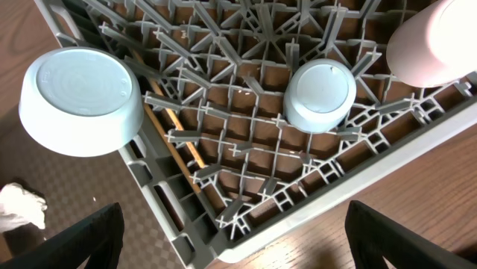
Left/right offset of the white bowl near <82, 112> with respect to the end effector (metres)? left 0.143
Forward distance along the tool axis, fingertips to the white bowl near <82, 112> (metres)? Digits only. 0.136
